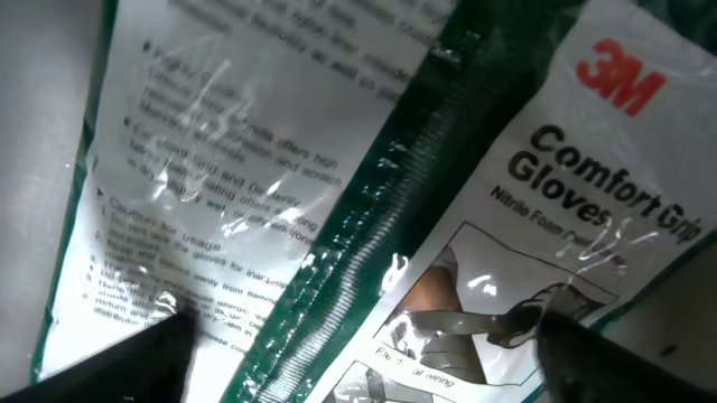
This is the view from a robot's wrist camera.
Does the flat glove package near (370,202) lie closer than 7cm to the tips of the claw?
yes
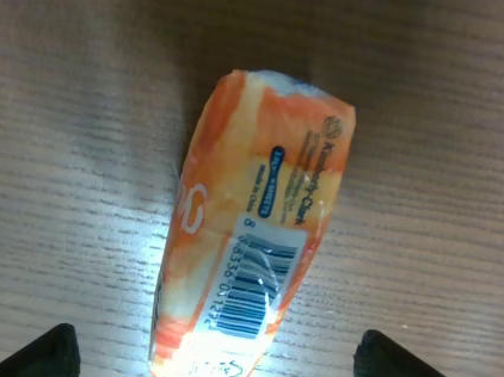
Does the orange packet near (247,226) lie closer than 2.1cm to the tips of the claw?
no
